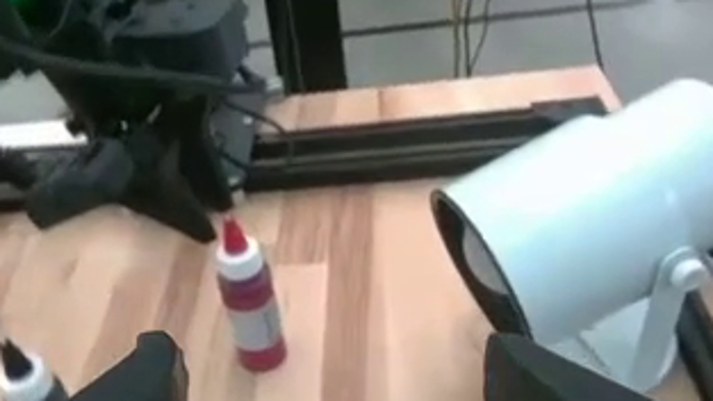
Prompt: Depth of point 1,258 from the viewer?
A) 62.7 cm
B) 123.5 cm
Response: A)

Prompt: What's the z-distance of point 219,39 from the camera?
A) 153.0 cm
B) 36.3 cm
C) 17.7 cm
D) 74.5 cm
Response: B)

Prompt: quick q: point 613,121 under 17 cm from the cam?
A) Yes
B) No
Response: B)

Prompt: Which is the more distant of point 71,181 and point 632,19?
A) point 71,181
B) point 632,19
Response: B)

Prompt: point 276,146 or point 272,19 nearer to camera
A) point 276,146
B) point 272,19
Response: A)

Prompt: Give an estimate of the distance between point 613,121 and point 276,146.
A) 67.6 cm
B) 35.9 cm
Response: B)

